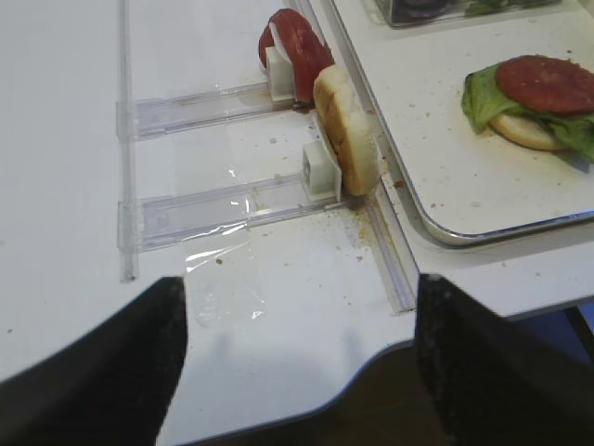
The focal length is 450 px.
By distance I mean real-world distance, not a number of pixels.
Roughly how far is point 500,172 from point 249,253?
192mm

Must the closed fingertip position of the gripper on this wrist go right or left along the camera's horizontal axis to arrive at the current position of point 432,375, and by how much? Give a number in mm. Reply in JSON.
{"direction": "right", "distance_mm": 31}

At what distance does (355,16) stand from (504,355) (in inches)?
16.48

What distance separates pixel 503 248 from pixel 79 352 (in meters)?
0.28

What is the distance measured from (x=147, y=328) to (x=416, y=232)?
0.801 feet

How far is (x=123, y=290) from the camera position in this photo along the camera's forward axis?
294mm

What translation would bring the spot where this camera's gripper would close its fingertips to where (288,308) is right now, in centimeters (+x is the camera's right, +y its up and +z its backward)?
(-0.7, -4.0, -16.4)

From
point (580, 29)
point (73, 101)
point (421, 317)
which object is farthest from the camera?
point (580, 29)

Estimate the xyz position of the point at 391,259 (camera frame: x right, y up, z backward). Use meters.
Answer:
(0.062, -0.039, -0.302)

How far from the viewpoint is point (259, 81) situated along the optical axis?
397mm

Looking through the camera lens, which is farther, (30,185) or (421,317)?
(30,185)

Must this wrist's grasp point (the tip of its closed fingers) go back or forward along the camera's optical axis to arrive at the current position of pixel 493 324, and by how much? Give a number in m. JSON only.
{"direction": "back", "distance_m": 0.032}

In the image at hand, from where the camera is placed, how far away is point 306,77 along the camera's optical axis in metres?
0.34

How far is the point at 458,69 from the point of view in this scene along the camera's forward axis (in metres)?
0.40

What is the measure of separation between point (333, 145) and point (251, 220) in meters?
0.08

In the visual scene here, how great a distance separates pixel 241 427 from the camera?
24.9 cm

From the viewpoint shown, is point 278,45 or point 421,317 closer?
point 421,317

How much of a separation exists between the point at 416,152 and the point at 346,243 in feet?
0.31

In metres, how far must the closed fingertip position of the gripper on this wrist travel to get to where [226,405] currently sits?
0.17

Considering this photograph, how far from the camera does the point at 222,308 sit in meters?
0.29

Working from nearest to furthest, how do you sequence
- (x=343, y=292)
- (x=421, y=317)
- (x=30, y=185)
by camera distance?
1. (x=421, y=317)
2. (x=343, y=292)
3. (x=30, y=185)

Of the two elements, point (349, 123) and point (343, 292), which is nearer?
point (349, 123)

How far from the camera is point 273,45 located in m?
0.36

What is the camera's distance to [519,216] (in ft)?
1.03

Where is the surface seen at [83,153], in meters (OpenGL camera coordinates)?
(-0.168, 0.037, -0.358)

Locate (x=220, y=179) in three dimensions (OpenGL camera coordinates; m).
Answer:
(-0.059, 0.016, -0.341)

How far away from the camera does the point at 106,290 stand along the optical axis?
0.966 ft
